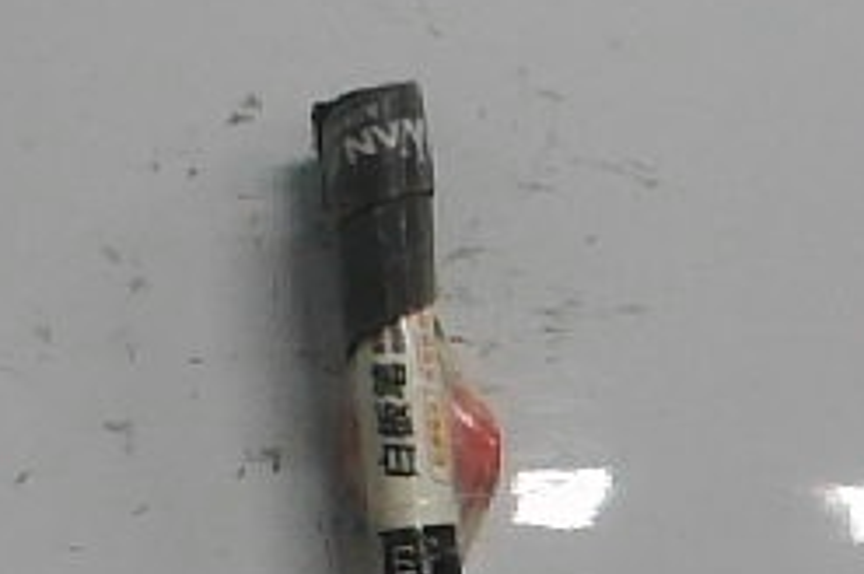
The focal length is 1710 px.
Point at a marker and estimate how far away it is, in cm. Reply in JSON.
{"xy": [376, 173], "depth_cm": 30.5}
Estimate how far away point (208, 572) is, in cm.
32.7
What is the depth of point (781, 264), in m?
0.329
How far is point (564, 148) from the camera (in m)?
0.333
